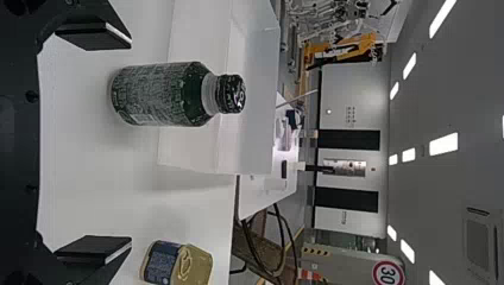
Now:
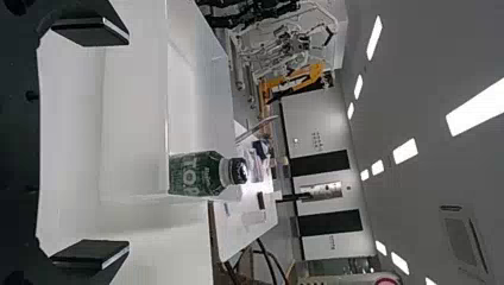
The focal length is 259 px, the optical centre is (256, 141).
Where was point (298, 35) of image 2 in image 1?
[356, 0]
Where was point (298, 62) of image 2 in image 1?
[350, 30]
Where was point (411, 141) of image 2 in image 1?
[453, 135]
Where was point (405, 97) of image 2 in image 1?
[460, 87]
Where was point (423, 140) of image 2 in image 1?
[467, 137]
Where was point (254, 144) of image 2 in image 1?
[288, 112]
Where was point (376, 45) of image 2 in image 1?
[442, 22]
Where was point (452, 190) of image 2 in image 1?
[484, 194]
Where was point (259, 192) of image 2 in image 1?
[284, 161]
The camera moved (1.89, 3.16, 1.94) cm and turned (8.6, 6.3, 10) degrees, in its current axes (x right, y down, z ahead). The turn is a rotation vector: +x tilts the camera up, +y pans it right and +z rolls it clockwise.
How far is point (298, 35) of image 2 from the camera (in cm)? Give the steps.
In image 1: (356, 0)
Lens distortion: small
Without the rotation = (356, 0) rotated by (-8.6, -6.3, -10) degrees = (299, 39)
Parallax in y = 39 - 35 = 4 px, too small to triangulate
Estimated depth: about 373.1 cm
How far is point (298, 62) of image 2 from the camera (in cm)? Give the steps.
In image 1: (350, 30)
Lens distortion: small
Without the rotation = (350, 30) rotated by (-8.6, -6.3, -10) degrees = (299, 65)
Parallax in y = 65 - 62 = 3 px, too small to triangulate
Estimated depth: about 491.8 cm
